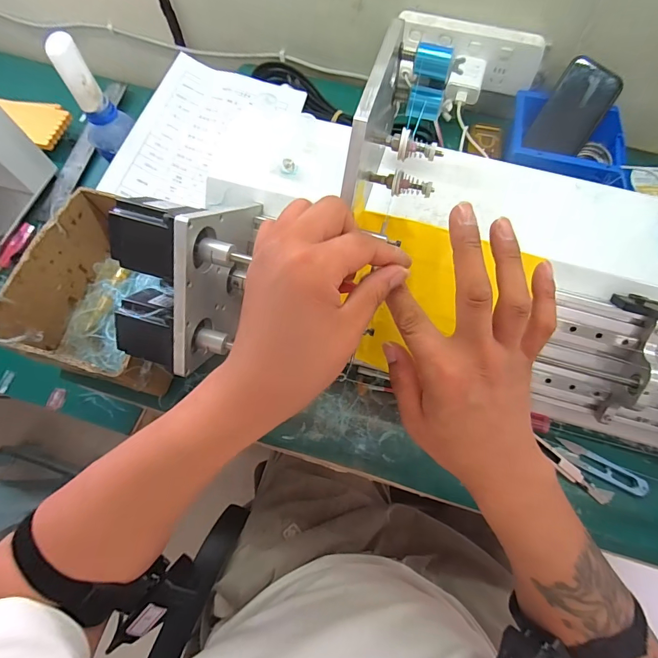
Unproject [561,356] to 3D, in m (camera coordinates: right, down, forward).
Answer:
(0.251, 0.030, 0.395)

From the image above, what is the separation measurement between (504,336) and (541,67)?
0.477 meters

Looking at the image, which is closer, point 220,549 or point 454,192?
point 454,192

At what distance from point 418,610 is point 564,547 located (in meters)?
0.179

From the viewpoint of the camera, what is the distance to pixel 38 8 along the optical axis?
0.822m

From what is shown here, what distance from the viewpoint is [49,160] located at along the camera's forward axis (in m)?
0.674

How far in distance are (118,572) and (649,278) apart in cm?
51.4

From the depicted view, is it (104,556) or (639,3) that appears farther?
(639,3)

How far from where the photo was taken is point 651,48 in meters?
0.460

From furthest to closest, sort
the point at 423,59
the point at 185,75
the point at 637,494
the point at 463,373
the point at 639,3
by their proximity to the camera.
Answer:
the point at 185,75 > the point at 639,3 > the point at 637,494 > the point at 423,59 > the point at 463,373

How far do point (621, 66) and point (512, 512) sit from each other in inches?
22.80

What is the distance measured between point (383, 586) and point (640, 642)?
22.9 cm

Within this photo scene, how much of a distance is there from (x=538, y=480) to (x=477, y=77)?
0.511 metres

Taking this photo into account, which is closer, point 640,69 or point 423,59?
point 423,59

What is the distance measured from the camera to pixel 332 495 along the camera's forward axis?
1.770 ft

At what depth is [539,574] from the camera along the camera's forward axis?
0.274m

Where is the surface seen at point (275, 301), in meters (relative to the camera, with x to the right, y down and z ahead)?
(-0.030, -0.015, 0.230)

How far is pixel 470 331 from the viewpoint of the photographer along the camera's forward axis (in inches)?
10.03

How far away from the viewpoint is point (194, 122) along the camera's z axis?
23.54 inches

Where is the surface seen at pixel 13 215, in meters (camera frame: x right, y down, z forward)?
(-0.479, -0.173, 0.643)

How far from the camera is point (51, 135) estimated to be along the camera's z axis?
0.693 meters

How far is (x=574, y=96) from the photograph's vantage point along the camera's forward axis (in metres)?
0.484

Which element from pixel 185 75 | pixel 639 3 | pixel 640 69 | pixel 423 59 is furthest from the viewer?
pixel 185 75
